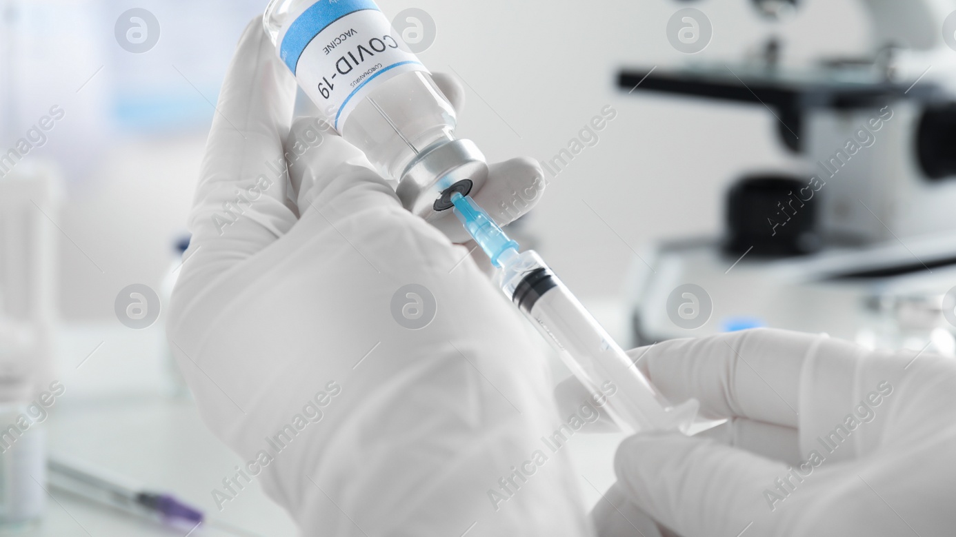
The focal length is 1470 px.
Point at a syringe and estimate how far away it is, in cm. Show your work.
Location: (572, 331)
Opposite edges: (450, 198), (684, 430)
Apparent size = √((684 - 450)² + (430 - 198)²) = 330 px
Actual size ≈ 6.9 cm
Distance from the camera = focal length · actual size / apparent size = 1470 · 6.9 / 330 = 30.7 cm
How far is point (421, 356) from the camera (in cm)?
28.5
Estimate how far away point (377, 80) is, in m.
0.303
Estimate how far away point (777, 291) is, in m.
0.465
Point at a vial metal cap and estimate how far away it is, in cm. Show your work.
Location: (441, 178)
Opposite edges: (403, 203), (480, 151)
Apparent size = √((480 - 403)² + (203 - 151)²) = 93 px
Actual size ≈ 2.0 cm
Distance from the camera = focal length · actual size / apparent size = 1470 · 2.0 / 93 = 31.6 cm
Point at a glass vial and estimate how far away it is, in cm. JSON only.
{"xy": [372, 88], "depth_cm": 30.3}
